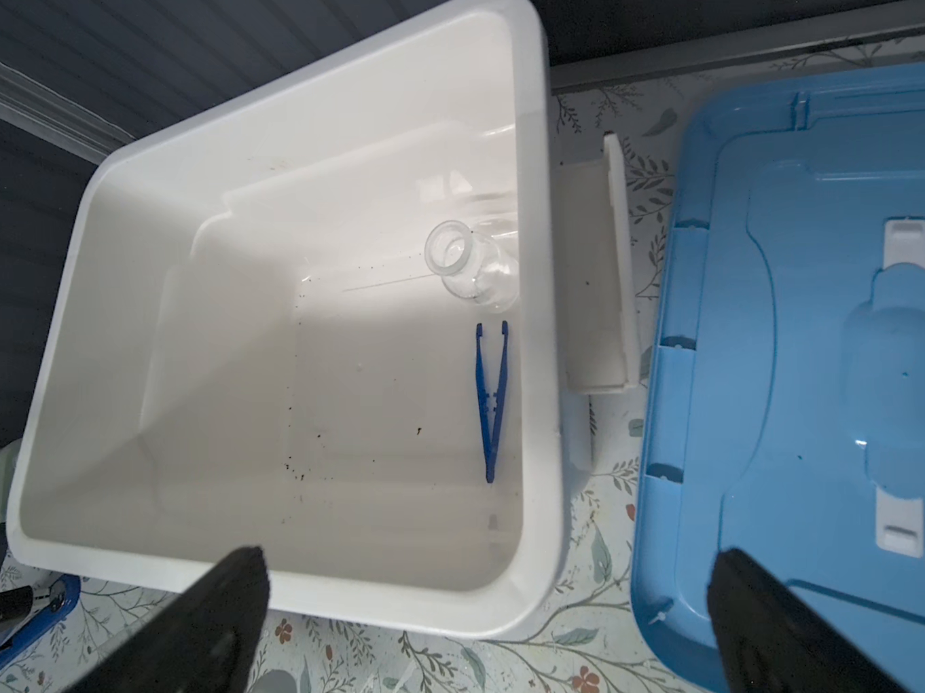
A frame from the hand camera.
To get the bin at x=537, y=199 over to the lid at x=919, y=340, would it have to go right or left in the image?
right
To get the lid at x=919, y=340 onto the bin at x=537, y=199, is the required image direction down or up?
up
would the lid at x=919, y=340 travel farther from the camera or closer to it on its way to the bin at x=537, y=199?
closer
